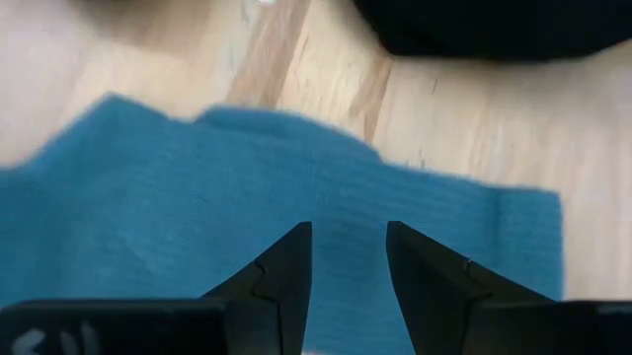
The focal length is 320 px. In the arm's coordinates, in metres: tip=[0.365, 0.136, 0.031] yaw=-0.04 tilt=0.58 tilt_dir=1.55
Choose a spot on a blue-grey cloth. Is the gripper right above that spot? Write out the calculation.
Blue-grey cloth: at (295, 187)
Spot straight below the gripper: (343, 237)
Error right in the picture ≈ -0.020 m
Error up in the picture ≈ 0.020 m
Picture right, in the arm's axes = (cos(yaw), sin(yaw)) = (cos(-0.04), sin(-0.04)) = (0.999, -0.040)
Picture up, in the arm's axes = (-sin(yaw), cos(yaw)) = (0.040, 0.999)
Move = error right × picture right + error up × picture up = -0.020 × (0.999, -0.040) + 0.020 × (0.040, 0.999) = (-0.019, 0.021) m
Goal = tip + move = (0.365, 0.136) + (-0.019, 0.021) = (0.346, 0.157) m
Length of the move = √((-0.019)² + 0.021²) = 0.028 m
Lined up (within 0.02 m)? 0.028 ≥ 0.02, so no
